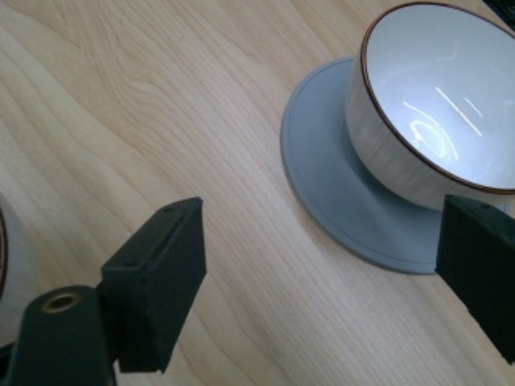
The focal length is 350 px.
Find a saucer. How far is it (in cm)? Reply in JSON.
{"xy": [319, 164], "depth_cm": 20.9}
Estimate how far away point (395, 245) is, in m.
0.198
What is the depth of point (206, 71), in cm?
22.4
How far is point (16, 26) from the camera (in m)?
0.204
